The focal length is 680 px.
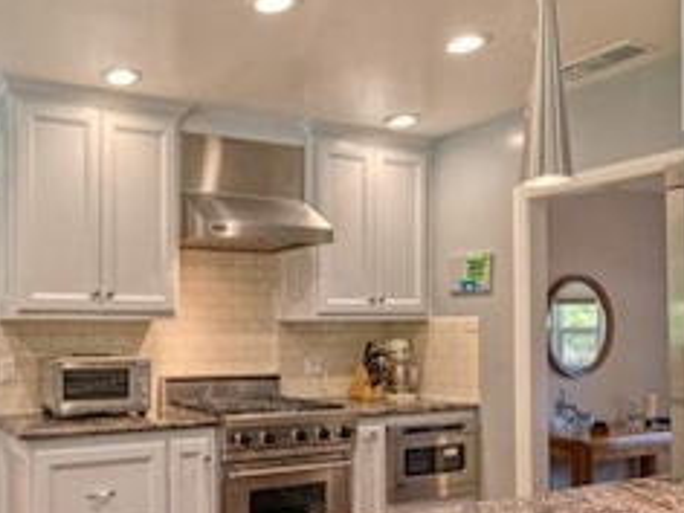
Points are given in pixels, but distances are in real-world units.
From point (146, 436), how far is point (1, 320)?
88cm

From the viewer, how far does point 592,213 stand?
5.88m

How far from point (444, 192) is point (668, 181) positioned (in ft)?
4.06

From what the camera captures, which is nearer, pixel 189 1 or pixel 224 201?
pixel 189 1

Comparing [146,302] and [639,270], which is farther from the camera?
[639,270]

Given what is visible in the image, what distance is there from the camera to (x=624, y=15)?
2852mm

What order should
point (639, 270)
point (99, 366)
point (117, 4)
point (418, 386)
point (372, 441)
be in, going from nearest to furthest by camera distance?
point (117, 4) → point (99, 366) → point (372, 441) → point (418, 386) → point (639, 270)

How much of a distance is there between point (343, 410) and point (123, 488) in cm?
121

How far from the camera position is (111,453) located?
2619 mm

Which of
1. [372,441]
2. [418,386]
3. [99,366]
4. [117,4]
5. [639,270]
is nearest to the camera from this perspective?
[117,4]

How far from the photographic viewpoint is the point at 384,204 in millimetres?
4105

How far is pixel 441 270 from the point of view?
4.22 m

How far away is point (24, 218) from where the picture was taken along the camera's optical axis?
2.72 m

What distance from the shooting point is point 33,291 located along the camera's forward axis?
2.72 m

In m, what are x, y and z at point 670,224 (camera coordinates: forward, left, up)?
(3.09, -1.12, 0.09)

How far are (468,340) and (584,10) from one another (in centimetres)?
181

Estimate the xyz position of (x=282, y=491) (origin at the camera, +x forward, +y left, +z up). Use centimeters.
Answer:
(313, 29, -109)

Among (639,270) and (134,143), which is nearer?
(134,143)

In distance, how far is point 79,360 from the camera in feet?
9.32

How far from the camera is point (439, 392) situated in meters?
4.15

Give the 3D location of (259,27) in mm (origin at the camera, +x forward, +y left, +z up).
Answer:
(2579, 333, 824)

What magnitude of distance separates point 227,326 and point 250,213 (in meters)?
0.68

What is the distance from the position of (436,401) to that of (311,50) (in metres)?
2.09
